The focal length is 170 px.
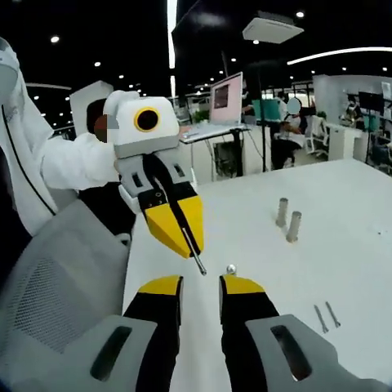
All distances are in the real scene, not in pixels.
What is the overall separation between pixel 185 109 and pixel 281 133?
3.505 metres

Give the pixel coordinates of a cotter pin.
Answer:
[196,255]

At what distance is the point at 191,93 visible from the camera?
15.599ft

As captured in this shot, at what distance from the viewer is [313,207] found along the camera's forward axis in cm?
39.4

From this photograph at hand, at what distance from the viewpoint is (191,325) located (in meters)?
0.196

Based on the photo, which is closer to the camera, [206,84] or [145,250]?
[145,250]

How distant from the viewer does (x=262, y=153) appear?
209.6 centimetres

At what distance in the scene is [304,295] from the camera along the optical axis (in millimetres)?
199

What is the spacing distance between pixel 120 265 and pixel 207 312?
0.205 meters

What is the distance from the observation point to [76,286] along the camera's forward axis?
0.646 ft

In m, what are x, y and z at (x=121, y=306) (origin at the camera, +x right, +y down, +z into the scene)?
(-0.135, 0.201, 0.247)

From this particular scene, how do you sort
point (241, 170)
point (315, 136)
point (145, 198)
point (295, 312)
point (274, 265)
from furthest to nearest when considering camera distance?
point (315, 136) → point (241, 170) → point (274, 265) → point (295, 312) → point (145, 198)

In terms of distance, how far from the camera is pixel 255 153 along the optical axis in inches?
83.13

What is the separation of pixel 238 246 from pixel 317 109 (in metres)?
5.759

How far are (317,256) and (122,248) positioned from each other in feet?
1.338

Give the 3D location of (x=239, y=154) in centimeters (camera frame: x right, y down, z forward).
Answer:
(23.9, -22.5, 90.9)

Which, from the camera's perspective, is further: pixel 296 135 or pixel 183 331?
pixel 296 135

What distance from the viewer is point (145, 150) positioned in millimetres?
184
